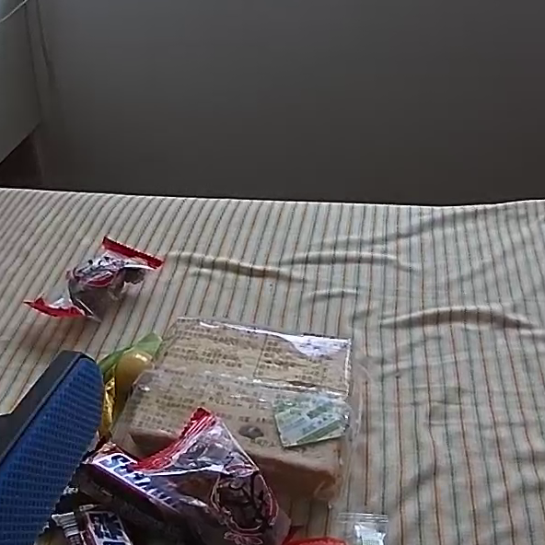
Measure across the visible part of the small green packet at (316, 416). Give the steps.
Actual size ≈ 3.4 cm
Endpoints: (276, 424), (349, 410)
Size in the image = sqrt((349 - 276)^2 + (424 - 410)^2) = 74 px
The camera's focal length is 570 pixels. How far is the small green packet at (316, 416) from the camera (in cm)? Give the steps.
Depth = focal length * actual size / size in the image = 570 * 3.4 / 74 = 26.2 cm
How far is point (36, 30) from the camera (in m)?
0.792
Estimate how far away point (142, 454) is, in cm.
23.4
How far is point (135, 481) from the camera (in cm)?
20.6
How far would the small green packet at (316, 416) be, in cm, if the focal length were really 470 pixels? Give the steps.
Depth = focal length * actual size / size in the image = 470 * 3.4 / 74 = 21.6 cm
